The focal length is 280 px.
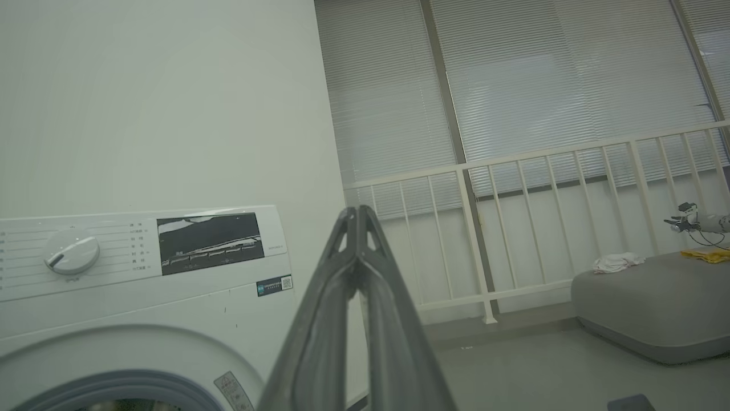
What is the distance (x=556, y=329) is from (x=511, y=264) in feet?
1.365

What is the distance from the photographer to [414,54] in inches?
66.77

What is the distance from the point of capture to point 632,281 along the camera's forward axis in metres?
1.146

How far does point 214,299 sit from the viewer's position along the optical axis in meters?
0.425

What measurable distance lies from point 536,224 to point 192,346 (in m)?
1.739

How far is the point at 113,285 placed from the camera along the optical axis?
35.4 cm

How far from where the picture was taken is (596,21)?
1621 millimetres

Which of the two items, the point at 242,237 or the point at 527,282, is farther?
the point at 527,282

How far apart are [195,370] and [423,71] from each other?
175.6cm

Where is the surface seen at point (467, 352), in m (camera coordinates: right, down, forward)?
(0.547, 0.805, 1.444)

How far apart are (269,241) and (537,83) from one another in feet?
6.045

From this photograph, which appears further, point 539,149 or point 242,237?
point 539,149

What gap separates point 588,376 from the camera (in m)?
1.047

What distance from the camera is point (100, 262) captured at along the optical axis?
351 millimetres

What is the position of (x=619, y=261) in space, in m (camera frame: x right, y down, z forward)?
(1.283, 0.313, 1.346)

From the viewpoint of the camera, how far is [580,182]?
1.574m

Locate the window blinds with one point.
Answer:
[513, 85]

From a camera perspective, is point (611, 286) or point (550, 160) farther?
point (550, 160)
